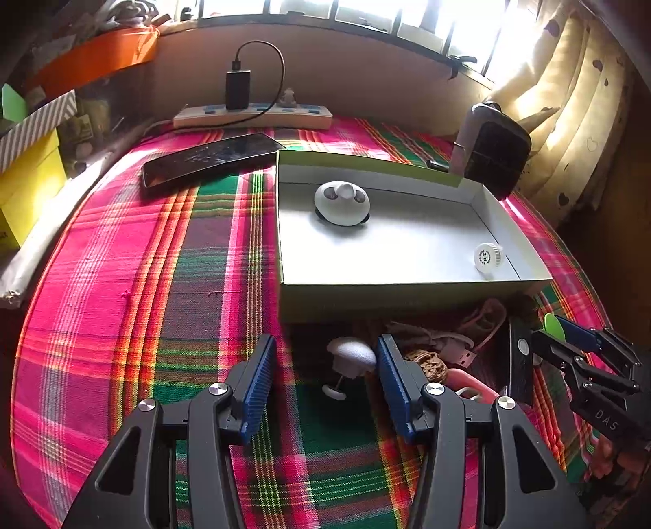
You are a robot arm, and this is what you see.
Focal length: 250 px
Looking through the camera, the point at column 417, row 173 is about 23 cm away.
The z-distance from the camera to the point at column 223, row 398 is 7 cm.
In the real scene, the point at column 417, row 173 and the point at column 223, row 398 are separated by 25 cm, point to point.
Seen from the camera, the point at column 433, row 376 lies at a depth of 10 cm.
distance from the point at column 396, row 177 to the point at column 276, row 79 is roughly 38 cm
